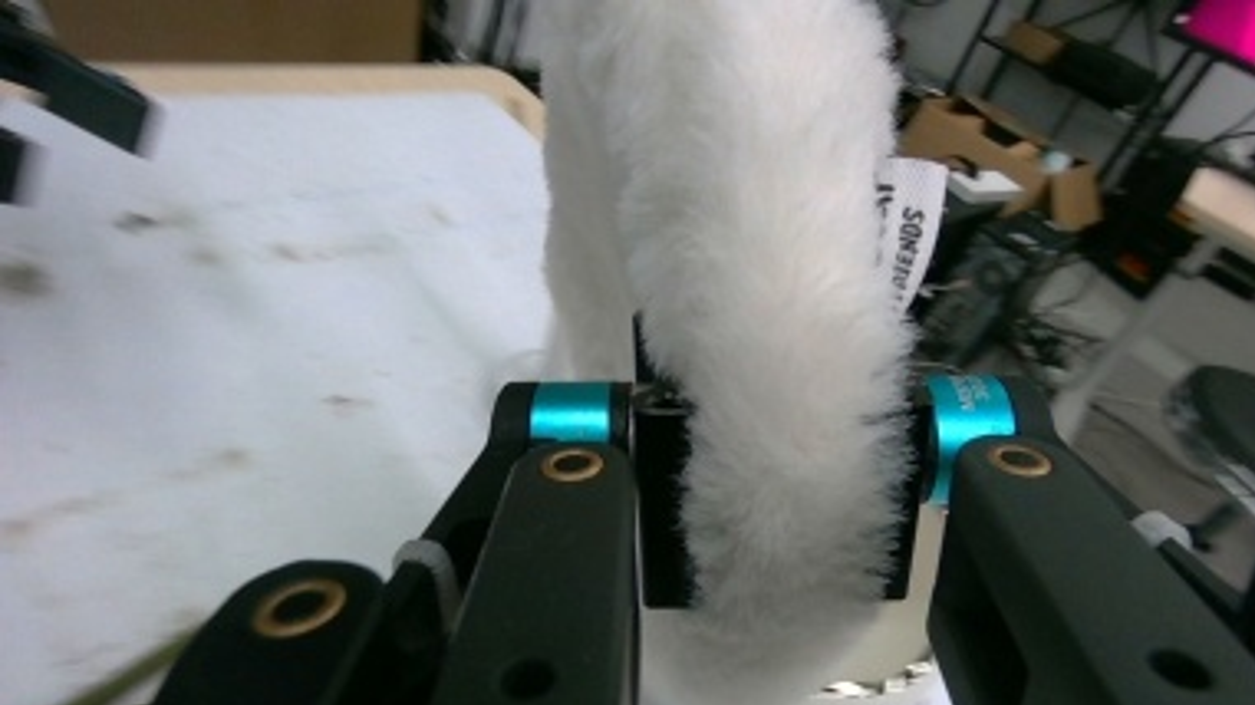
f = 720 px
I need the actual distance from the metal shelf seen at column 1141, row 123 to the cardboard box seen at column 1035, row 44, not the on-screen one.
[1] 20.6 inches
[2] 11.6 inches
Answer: 1
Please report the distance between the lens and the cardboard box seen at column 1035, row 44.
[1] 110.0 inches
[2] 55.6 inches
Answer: 1
